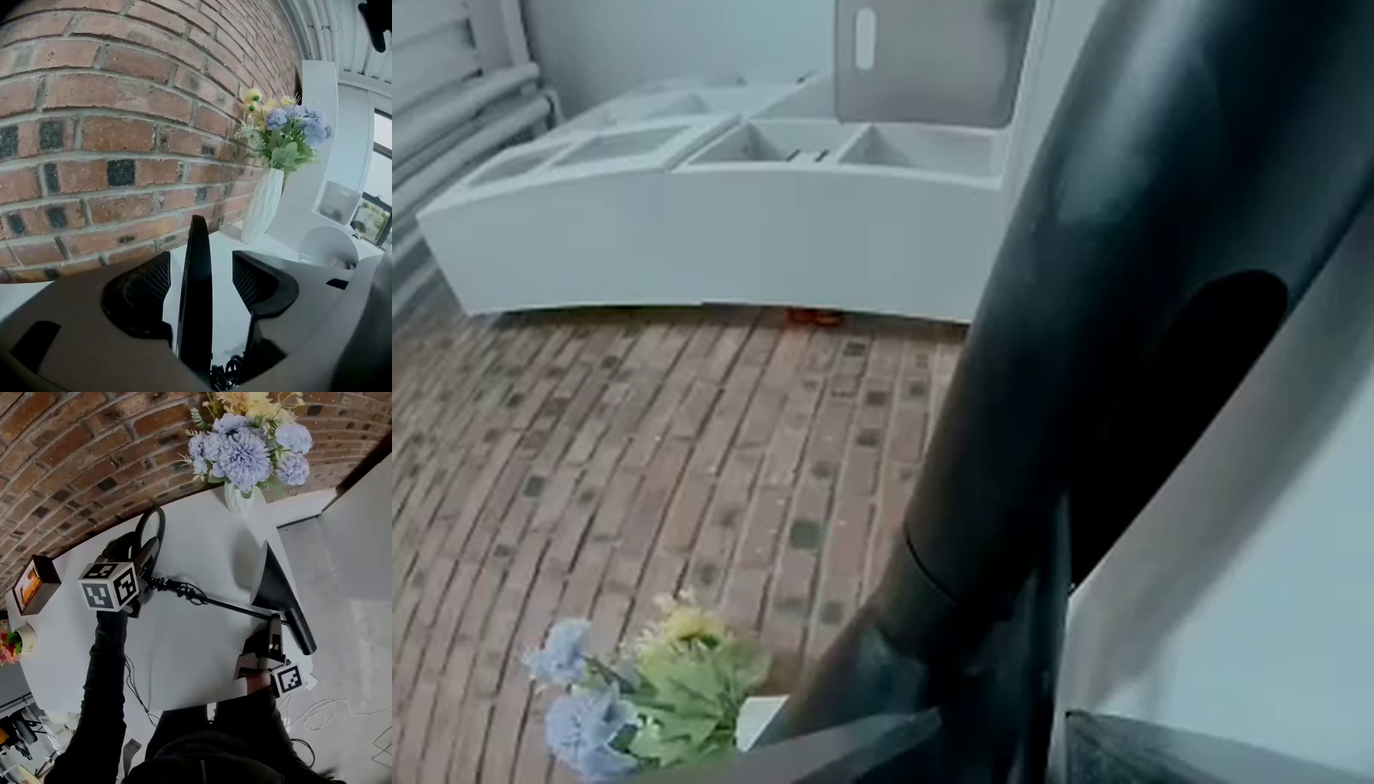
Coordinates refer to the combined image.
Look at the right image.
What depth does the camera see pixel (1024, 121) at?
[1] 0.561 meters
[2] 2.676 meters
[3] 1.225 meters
[1] 0.561 meters
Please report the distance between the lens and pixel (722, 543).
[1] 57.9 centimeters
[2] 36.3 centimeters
[1] 57.9 centimeters
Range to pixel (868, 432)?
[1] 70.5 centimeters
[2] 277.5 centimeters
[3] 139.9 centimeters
[1] 70.5 centimeters
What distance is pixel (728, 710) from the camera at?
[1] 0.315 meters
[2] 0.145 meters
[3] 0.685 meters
[1] 0.315 meters
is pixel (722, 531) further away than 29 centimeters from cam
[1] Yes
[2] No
[1] Yes
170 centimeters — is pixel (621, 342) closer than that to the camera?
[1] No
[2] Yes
[2] Yes
